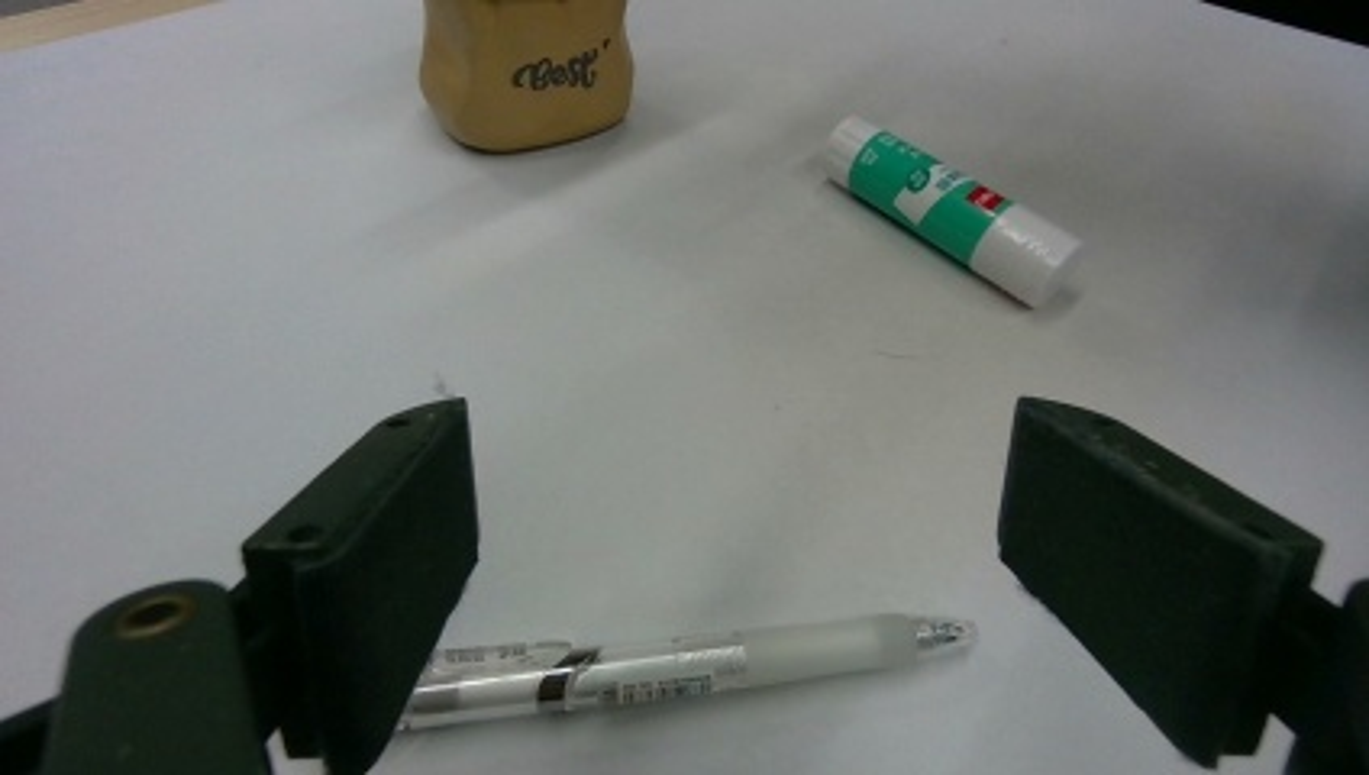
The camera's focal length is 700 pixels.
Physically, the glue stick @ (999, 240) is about 10 cm in length.
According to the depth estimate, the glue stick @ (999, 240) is 23 cm from the camera.
